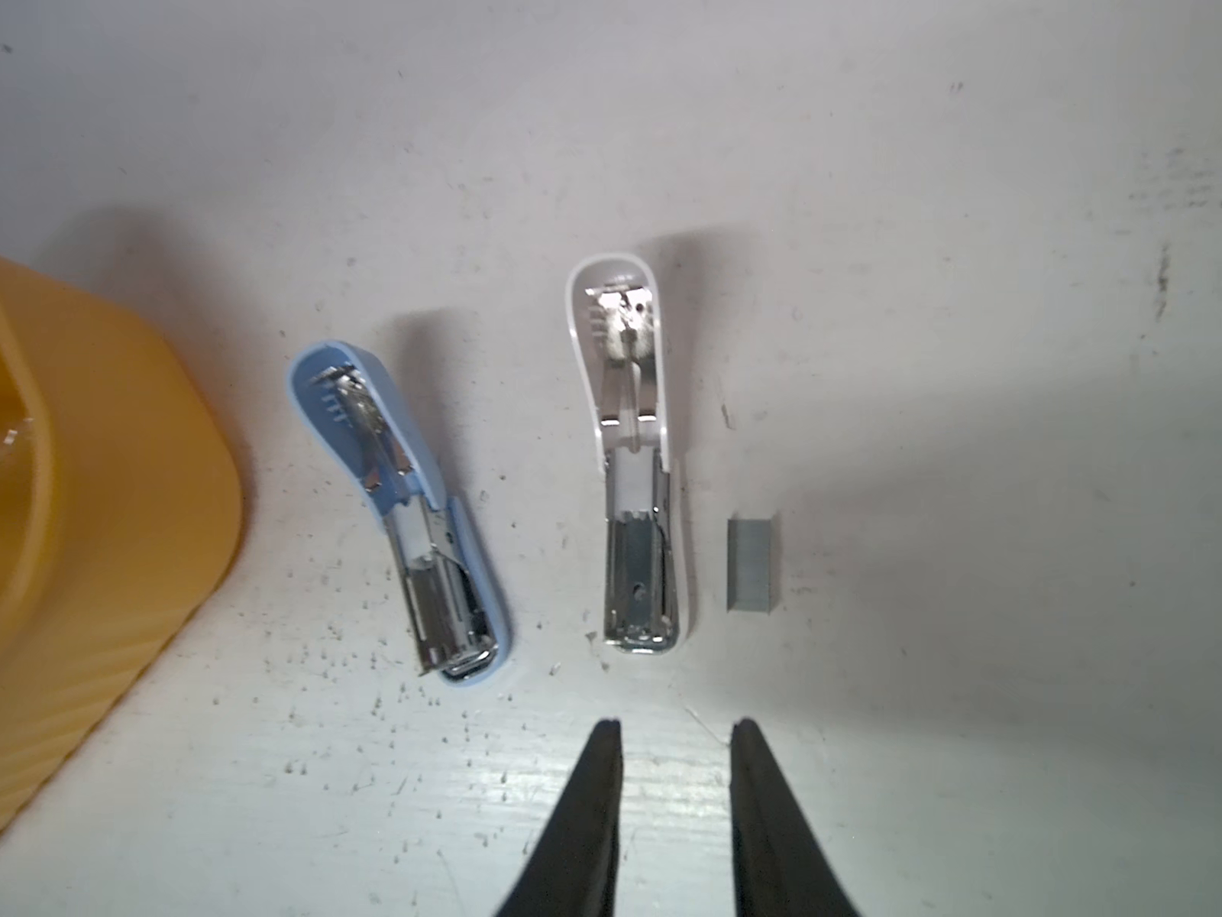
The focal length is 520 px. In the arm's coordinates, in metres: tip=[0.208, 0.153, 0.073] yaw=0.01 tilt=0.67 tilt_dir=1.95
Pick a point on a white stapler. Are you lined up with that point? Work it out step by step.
White stapler: pixel (635, 475)
Spot straight below the gripper: (728, 660)
Offset right in the picture ≈ -0.023 m
Offset up in the picture ≈ 0.052 m
Picture right, in the arm's axes = (cos(yaw), sin(yaw)) = (cos(0.01), sin(0.01)) = (1.000, 0.010)
Picture up, in the arm's axes = (-sin(yaw), cos(yaw)) = (-0.010, 1.000)
Move = offset right × picture right + offset up × picture up = -0.023 × (1.000, 0.010) + 0.052 × (-0.010, 1.000) = (-0.024, 0.052) m
New position = tip + move = (0.208, 0.153) + (-0.024, 0.052) = (0.184, 0.205) m
Length of the move = √((-0.024)² + 0.052²) = 0.057 m
Lined up (within 0.02 m)? 0.057 ≥ 0.02, so no
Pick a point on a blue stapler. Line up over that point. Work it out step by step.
Blue stapler: pixel (402, 507)
Spot straight below the gripper: (728, 660)
Offset right in the picture ≈ -0.106 m
Offset up in the picture ≈ 0.044 m
Picture right, in the arm's axes = (cos(yaw), sin(yaw)) = (cos(0.01), sin(0.01)) = (1.000, 0.010)
Picture up, in the arm's axes = (-sin(yaw), cos(yaw)) = (-0.010, 1.000)
Move = offset right × picture right + offset up × picture up = -0.106 × (1.000, 0.010) + 0.044 × (-0.010, 1.000) = (-0.106, 0.043) m
New position = tip + move = (0.208, 0.153) + (-0.106, 0.043) = (0.102, 0.196) m
Length of the move = √((-0.106)² + 0.043²) = 0.114 m
Lined up already (within 0.02 m)? 0.114 ≥ 0.02, so no
